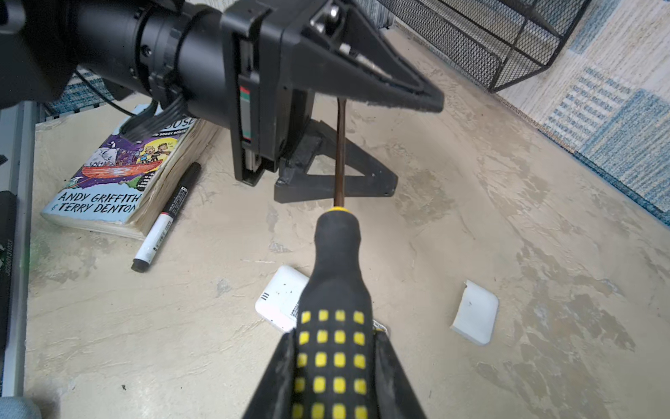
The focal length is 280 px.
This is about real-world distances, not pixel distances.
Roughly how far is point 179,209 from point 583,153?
0.615m

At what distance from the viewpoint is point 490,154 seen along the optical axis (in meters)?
0.442

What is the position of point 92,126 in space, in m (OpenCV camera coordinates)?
(-0.376, -0.120, 0.430)

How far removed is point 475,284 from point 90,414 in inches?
15.14

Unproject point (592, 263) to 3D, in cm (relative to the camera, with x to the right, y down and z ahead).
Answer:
(31.1, 6.0, 35.2)

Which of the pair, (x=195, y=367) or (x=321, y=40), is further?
(x=195, y=367)

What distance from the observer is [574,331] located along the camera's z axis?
30.9cm

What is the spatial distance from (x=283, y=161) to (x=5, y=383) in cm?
32.0

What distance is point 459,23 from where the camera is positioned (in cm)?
52.3

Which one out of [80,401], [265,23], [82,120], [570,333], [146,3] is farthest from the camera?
[82,120]

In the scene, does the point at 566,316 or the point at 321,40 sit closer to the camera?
the point at 321,40

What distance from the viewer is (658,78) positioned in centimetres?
36.5

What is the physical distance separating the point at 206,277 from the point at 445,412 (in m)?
0.264

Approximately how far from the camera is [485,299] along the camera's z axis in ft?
1.016

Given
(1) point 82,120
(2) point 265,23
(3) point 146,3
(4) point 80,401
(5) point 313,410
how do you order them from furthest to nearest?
1. (1) point 82,120
2. (4) point 80,401
3. (3) point 146,3
4. (2) point 265,23
5. (5) point 313,410

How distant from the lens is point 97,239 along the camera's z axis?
0.334 m

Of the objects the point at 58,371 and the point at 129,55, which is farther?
the point at 58,371

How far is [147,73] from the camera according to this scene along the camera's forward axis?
14.7cm

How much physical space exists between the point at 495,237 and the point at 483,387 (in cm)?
16.2

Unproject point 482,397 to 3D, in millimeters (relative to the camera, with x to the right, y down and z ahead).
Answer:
(135, 160, 273)

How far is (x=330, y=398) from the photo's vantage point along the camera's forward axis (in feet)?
0.224

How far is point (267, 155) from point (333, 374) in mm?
112

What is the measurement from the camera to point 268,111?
133mm
